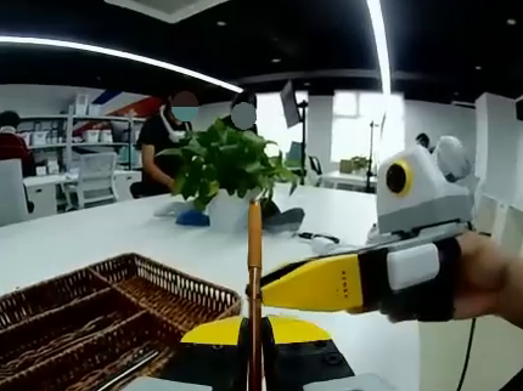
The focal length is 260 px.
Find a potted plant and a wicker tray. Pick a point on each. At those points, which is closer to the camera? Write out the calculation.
Potted plant: pixel (228, 170), depth ≈ 66.3 cm
Wicker tray: pixel (136, 317), depth ≈ 26.4 cm
Compare the depths: 26.4 < 66.3
Answer: wicker tray
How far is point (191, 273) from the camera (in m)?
0.48
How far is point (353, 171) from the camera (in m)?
3.77
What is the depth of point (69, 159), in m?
3.41
